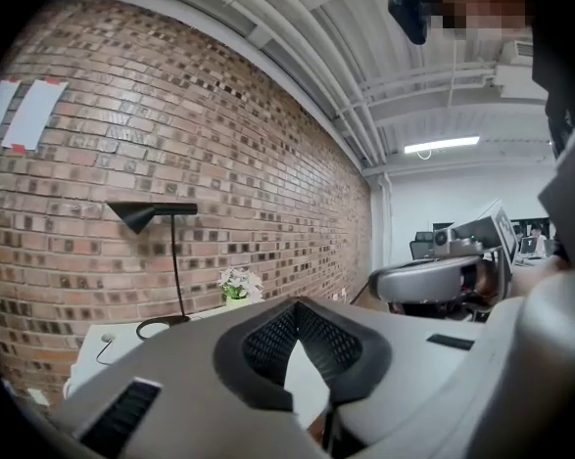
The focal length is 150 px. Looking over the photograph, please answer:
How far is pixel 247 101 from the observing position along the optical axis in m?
0.732

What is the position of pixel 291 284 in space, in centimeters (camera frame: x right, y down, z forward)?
(2.7, 39.5, 103.1)

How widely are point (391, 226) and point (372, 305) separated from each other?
168.2 centimetres

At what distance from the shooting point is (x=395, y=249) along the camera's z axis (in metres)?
2.696

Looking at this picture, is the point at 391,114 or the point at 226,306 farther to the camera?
the point at 391,114

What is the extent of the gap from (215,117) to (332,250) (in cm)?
148.2

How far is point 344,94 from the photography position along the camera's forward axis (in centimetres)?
106.4

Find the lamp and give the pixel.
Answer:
(152,211)

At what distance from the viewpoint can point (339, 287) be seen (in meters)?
1.670

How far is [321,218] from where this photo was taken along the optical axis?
1366 mm

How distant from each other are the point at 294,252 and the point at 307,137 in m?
1.033

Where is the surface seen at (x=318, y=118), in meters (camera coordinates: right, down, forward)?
(0.340, -1.231, 1.381)

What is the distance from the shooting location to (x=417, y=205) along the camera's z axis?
245.3 cm

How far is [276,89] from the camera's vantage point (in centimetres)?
91.0

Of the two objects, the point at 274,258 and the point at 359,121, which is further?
the point at 359,121

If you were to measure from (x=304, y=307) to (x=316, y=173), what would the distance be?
4.536 ft

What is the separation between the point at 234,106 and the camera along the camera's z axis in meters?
0.672

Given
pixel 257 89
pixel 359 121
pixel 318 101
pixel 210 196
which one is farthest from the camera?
pixel 318 101
